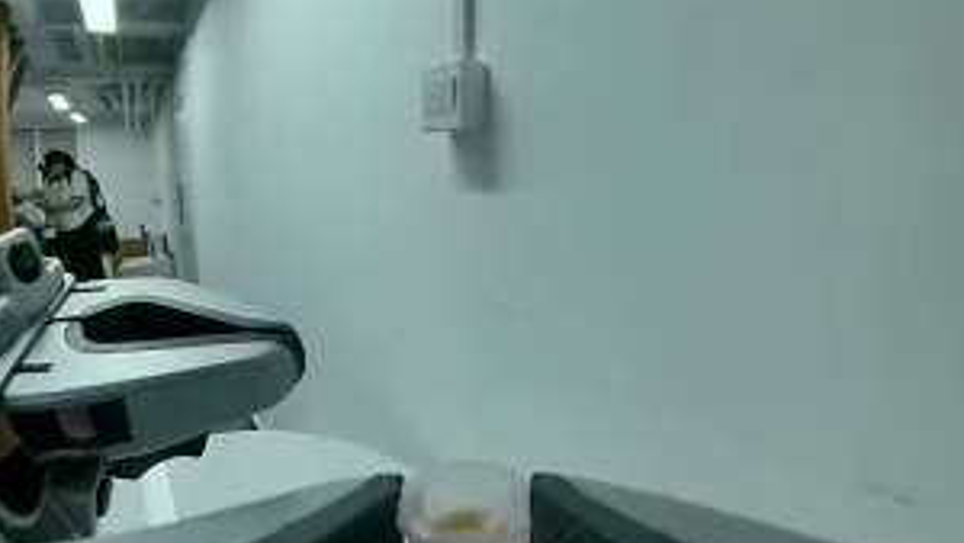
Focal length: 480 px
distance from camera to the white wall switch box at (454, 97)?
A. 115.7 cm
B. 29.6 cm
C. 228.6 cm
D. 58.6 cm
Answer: D. 58.6 cm
